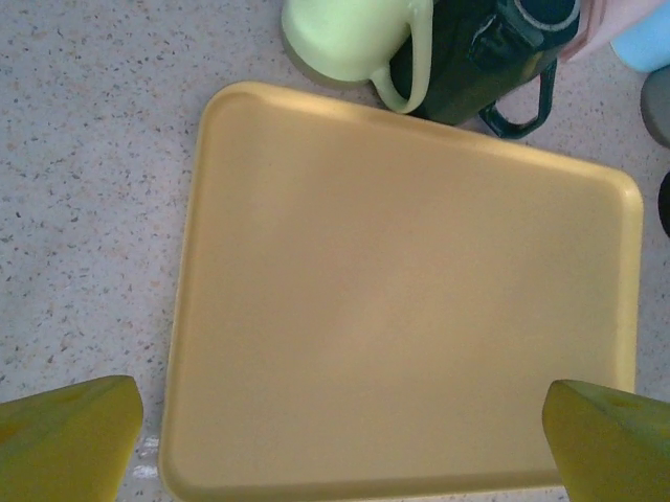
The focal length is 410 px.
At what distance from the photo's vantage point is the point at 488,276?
12.73 inches

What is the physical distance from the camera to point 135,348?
0.808ft

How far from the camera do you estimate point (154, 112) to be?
25.6 centimetres

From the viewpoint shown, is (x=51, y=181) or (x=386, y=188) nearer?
(x=51, y=181)

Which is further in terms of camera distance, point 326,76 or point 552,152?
point 552,152

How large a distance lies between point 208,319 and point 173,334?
0.075 ft

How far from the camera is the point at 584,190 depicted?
1.176 feet

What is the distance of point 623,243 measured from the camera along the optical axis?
0.367 m

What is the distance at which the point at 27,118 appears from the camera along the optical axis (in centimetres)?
23.4

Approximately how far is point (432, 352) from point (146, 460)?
0.204 m

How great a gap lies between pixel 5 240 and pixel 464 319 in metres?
0.305

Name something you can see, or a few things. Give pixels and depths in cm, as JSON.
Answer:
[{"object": "dark green mug", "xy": [471, 73], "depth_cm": 24.4}, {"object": "pale green mug", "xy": [351, 37], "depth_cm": 23.8}, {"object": "yellow tray", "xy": [408, 314], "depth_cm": 30.0}]

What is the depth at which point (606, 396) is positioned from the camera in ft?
0.259

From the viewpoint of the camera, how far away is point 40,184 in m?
0.235

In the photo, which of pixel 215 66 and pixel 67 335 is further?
pixel 215 66

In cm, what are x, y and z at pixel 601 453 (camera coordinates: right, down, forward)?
(4.9, 3.7, 7.4)

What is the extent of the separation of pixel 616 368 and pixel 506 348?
12.0 centimetres

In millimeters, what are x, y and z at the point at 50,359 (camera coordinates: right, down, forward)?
(-164, 63, 233)
